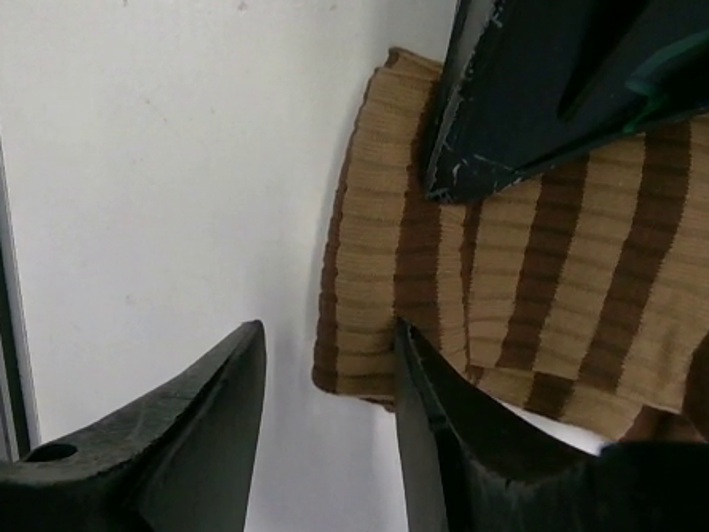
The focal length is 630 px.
Along the camera's viewing axis, the spot at 668,206 is 16.1 cm out.
Along the camera's viewing axis, the spot at 26,198 is 16.1 cm out.
Along the camera's viewing axis, the spot at 155,236 is 16.6 cm out.
